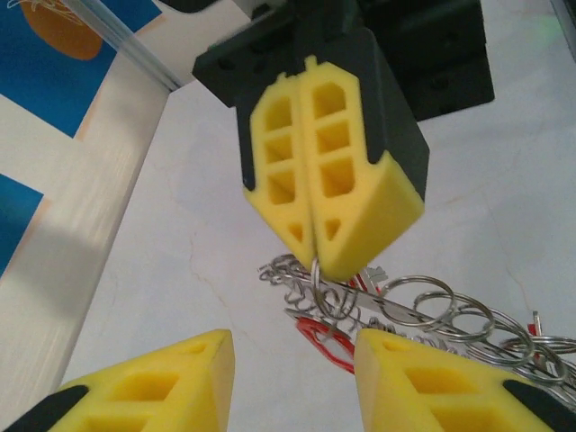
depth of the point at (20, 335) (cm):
53.4
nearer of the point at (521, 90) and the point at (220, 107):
point at (521, 90)
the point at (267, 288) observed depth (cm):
40.2
